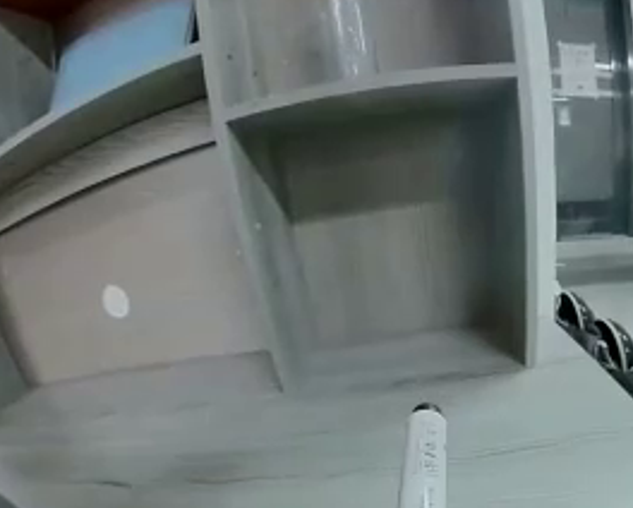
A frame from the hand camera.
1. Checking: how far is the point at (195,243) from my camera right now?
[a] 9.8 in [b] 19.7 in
[b] 19.7 in
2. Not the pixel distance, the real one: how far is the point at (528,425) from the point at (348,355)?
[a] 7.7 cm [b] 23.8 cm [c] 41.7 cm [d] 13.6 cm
[b] 23.8 cm
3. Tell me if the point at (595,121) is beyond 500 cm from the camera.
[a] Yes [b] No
[b] No
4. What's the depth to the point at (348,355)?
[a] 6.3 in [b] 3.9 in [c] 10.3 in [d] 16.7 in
[d] 16.7 in
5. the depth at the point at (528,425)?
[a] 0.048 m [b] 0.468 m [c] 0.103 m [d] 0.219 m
[d] 0.219 m
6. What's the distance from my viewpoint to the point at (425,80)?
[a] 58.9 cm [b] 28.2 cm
[b] 28.2 cm
